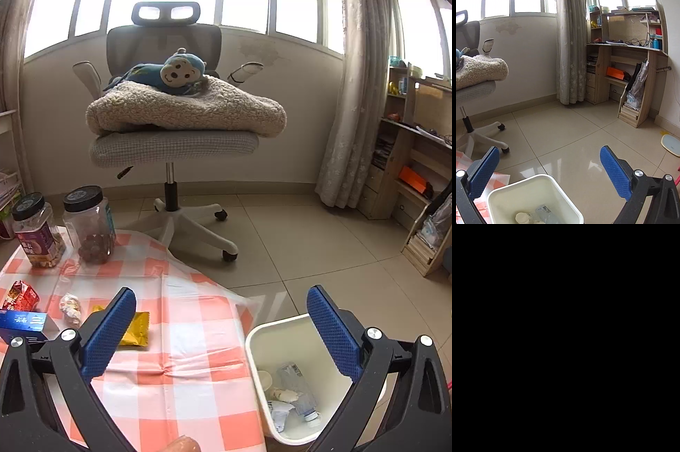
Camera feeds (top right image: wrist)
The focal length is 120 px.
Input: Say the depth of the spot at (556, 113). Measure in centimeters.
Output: 129.2
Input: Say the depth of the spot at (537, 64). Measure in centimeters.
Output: 129.4
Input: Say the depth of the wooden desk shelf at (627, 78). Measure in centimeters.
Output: 125.2
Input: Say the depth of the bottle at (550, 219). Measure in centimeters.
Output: 37.0
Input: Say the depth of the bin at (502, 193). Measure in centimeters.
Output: 28.4
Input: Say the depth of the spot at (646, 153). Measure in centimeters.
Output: 75.2
